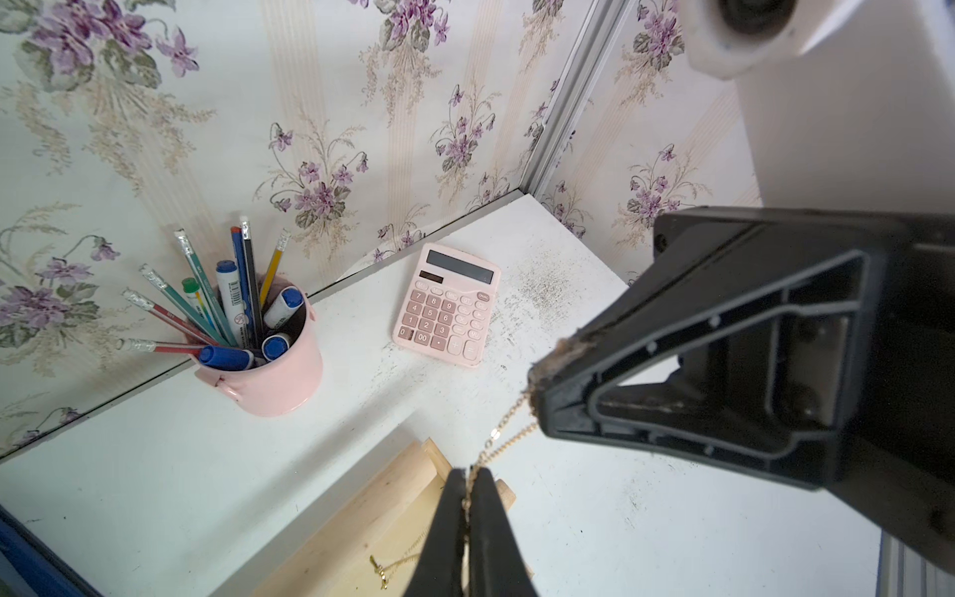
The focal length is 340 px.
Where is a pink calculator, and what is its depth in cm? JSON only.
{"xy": [442, 322], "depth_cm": 44.3}
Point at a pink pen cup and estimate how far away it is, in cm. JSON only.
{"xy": [273, 388], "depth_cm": 30.3}
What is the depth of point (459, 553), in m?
0.068
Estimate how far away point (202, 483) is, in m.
0.312
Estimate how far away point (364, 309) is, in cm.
44.7
